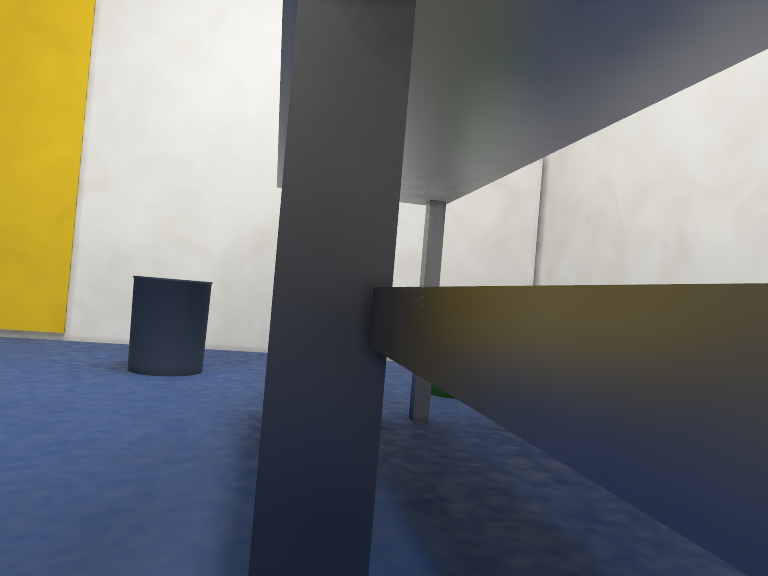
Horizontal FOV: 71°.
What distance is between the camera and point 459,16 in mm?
708

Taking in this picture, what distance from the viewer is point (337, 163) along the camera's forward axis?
0.273 metres

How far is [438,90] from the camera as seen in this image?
3.155ft

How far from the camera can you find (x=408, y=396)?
2.490 m

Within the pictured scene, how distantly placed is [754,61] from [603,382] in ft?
9.450

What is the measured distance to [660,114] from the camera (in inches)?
112.57

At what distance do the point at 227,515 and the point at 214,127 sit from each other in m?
3.130

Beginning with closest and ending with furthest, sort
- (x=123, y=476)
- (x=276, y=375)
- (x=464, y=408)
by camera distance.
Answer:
(x=276, y=375) → (x=123, y=476) → (x=464, y=408)

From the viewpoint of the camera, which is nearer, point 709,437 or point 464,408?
point 709,437

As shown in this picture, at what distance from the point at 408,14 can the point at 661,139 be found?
3.002m

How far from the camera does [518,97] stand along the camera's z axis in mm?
963

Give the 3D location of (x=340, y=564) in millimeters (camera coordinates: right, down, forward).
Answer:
(-22, 140, 274)

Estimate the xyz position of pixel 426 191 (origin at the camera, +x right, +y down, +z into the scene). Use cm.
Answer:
(14.6, -33.2, 185.8)

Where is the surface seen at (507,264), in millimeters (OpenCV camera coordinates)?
(918, -175, 4018)

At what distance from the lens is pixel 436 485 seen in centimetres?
131.5

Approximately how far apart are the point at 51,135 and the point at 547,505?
3.621 metres

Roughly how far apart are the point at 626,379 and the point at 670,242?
2.988 m

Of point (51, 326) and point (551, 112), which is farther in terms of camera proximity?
point (51, 326)

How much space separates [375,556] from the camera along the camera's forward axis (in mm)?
930

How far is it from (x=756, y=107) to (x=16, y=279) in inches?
161.04

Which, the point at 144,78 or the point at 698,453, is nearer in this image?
the point at 698,453

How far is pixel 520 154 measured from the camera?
131.8 cm

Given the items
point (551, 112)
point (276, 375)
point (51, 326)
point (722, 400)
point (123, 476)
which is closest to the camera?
point (722, 400)
